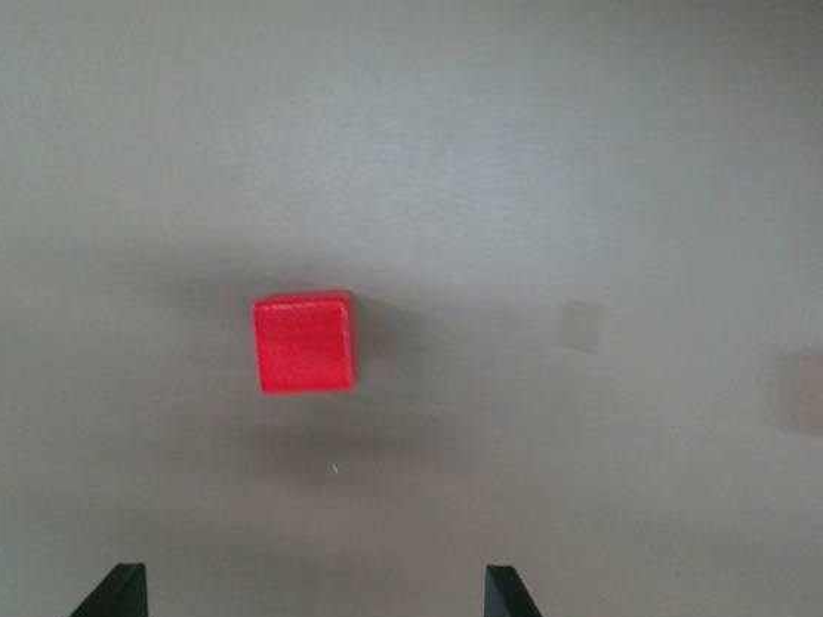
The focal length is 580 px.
the red block L/R: Left.
EE-frame vertical error the red block: Up: 7cm.
TCP to the red block along tool axis: 15cm.
